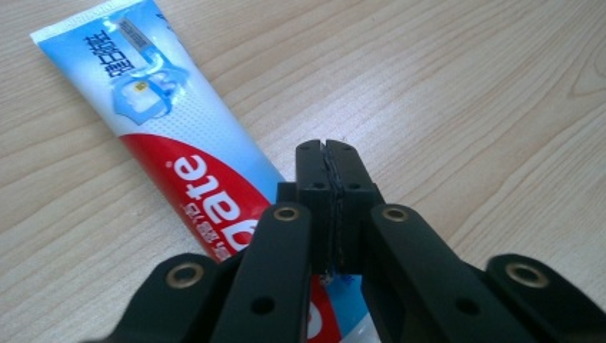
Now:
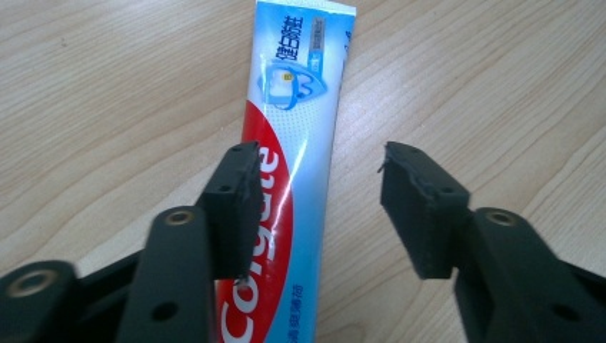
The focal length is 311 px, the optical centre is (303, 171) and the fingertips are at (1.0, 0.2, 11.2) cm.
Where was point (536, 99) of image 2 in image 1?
[475, 114]
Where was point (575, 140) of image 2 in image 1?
[513, 160]
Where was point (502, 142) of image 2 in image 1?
[434, 160]
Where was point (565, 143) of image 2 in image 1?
[502, 163]
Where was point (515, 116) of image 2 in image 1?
[450, 132]
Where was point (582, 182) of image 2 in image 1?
[517, 207]
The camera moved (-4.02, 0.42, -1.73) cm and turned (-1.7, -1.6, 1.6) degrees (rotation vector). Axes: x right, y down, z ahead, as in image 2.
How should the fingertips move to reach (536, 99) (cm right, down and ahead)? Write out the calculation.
Match in image 1: (475, 114)
Lens distortion: small
Corrected for the turn = (475, 114) rotated by (1.7, 1.6, -1.6) degrees = (486, 98)
Parallax in x = 486 − 536 = -50 px
Pixels from centre = 486 − 303 = 183 px
Depth = (focal length × move right − pixels from centre × move ahead) / parallax = (311 × (-4.02) − 183 × (-1.73)) / (-50) = (-1250.22 − (-316.59)) / (-50) = -933.63 / (-50) = 18.7 cm
Right of the camera ≈ 14.2 cm
Down from the camera ≈ -4.4 cm
Offset = (right, down, depth) − fingertips = (14.2, -4.4, 18.7) − (1.0, 0.2, 11.2) = (13.2, -4.6, 7.5) cm
If I closed now, would that point be between the fingertips? no
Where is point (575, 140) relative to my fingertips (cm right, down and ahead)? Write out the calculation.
Match in image 1: (513, 160)
Lens distortion: small
Corrected for the turn = (513, 160) rotated by (1.7, 1.6, -1.6) degrees = (526, 144)
Parallax in x = 526 − 575 = -49 px
Pixels from centre = 526 − 303 = 223 px
Depth = (focal length × move right − pixels from centre × move ahead) / parallax = (311 × (-4.02) − 223 × (-1.73)) / (-49) = (-1250.22 − (-385.79)) / (-49) = -864.43 / (-49) = 17.6 cm
Right of the camera ≈ 15.6 cm
Down from the camera ≈ -1.8 cm
Offset = (right, down, depth) − fingertips = (15.6, -1.8, 17.6) − (1.0, 0.2, 11.2) = (14.6, -2.0, 6.4) cm
If I closed now, would that point be between the fingertips? no
